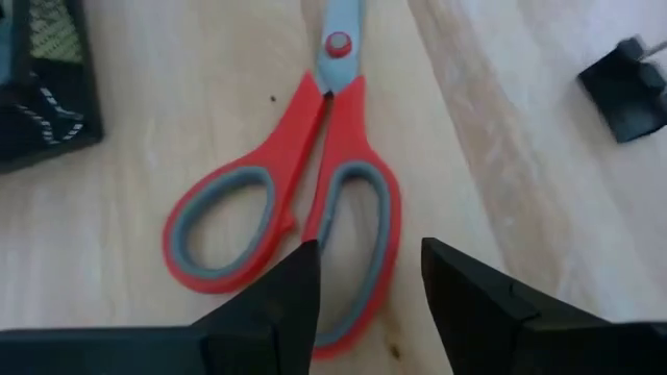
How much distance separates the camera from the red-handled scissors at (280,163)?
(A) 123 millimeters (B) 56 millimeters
A

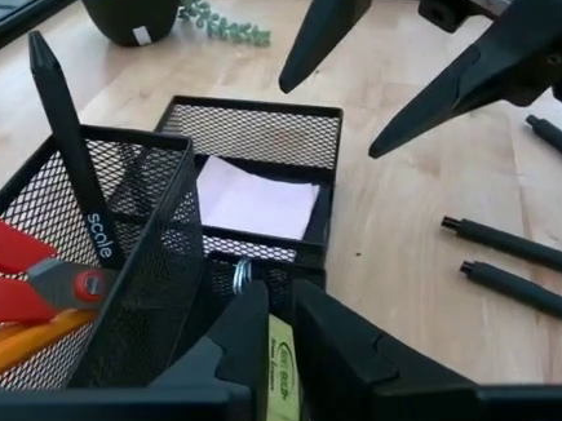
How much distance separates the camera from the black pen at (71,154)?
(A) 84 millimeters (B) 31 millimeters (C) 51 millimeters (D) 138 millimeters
D

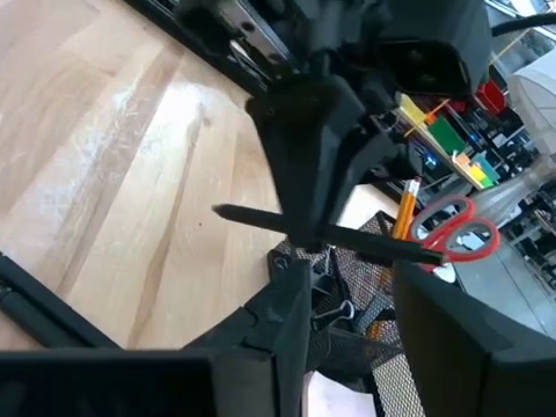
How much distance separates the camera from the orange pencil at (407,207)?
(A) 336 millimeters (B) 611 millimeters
A

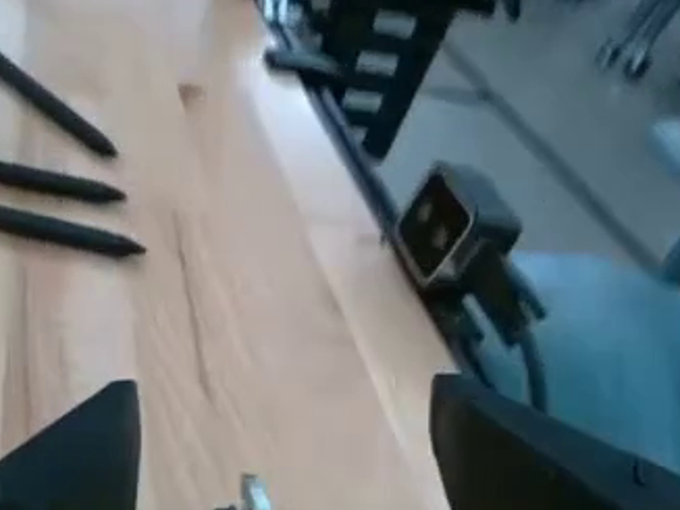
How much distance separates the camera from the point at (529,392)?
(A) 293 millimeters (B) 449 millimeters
A

